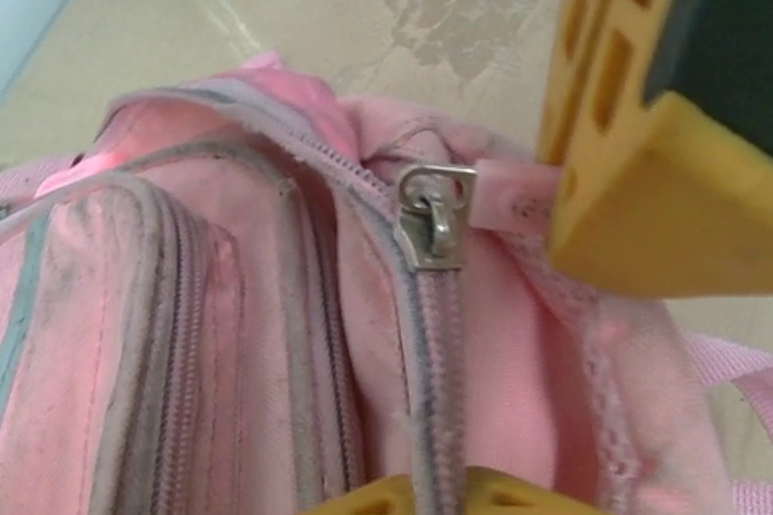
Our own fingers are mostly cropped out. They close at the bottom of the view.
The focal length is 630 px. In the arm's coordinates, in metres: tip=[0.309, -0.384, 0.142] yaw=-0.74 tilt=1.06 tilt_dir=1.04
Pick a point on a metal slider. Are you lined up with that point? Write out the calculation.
Metal slider: pixel (437, 211)
Going straight down, the gripper lands at: (445, 506)
Offset right in the picture ≈ 0.009 m
Offset up in the picture ≈ 0.034 m
Picture right, in the arm's axes = (cos(yaw), sin(yaw)) = (cos(-0.74), sin(-0.74)) = (0.738, -0.674)
Picture up, in the arm's axes = (-sin(yaw), cos(yaw)) = (0.674, 0.738)
Move = offset right × picture right + offset up × picture up = 0.009 × (0.738, -0.674) + 0.034 × (0.674, 0.738) = (0.030, 0.019) m
Target = tip + move = (0.309, -0.384) + (0.030, 0.019) = (0.339, -0.365) m
Length of the move = √(0.030² + 0.019²) = 0.036 m
Lined up (within 0.02 m)? 0.036 ≥ 0.02, so no
